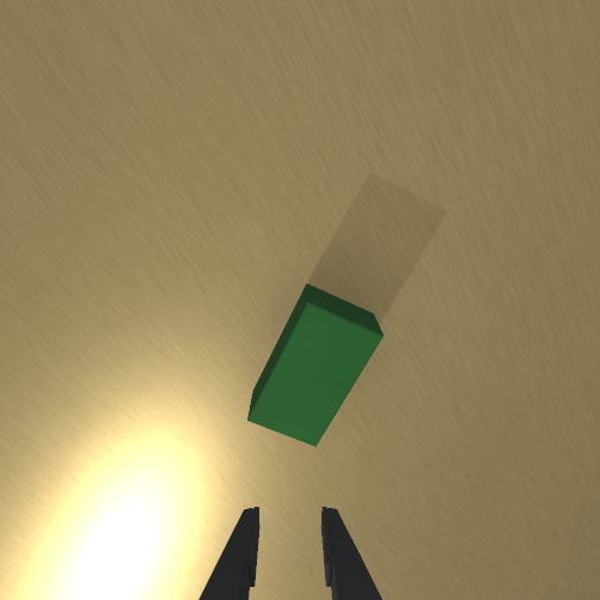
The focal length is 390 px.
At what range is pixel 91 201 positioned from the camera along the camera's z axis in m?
0.208

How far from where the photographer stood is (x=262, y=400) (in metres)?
0.213

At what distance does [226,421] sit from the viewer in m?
0.256

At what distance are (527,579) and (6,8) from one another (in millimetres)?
490

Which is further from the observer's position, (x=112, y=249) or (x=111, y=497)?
(x=111, y=497)

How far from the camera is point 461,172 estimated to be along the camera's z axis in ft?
0.668

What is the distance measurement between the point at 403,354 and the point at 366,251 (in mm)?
69

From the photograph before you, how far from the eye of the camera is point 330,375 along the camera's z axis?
0.683ft

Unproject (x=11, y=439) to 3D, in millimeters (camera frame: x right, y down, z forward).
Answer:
(-196, 95, 261)

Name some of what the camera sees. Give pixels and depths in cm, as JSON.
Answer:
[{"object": "box", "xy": [313, 366], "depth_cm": 20.6}]

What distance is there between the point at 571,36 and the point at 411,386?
19.3 centimetres

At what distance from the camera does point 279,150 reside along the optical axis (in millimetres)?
199

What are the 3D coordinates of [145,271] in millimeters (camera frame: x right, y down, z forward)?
(-87, -16, 221)

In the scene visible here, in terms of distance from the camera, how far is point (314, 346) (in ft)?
0.662

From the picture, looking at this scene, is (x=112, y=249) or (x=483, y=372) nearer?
(x=112, y=249)

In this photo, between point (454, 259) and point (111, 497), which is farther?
point (111, 497)

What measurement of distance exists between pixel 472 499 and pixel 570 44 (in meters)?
0.276

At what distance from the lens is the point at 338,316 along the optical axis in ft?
0.646
